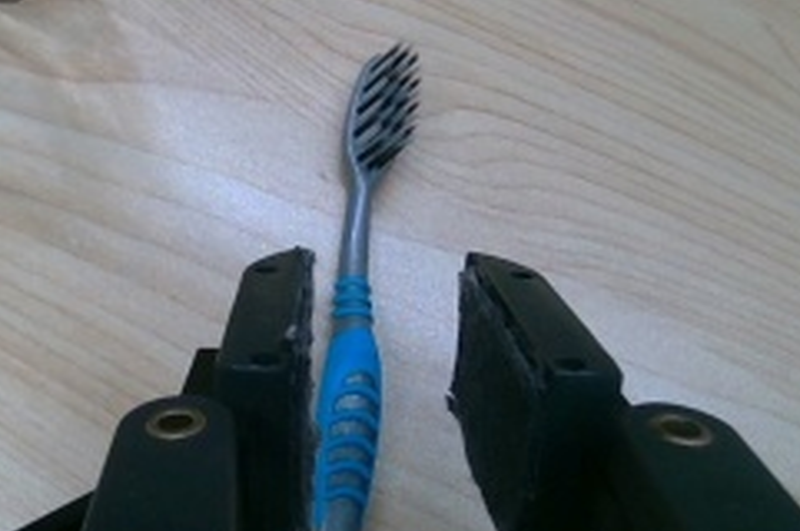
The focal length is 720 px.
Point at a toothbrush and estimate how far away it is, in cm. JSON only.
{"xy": [383, 91], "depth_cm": 16.8}
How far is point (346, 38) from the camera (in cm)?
18.2
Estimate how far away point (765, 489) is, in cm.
6.3
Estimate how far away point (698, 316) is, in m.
0.163
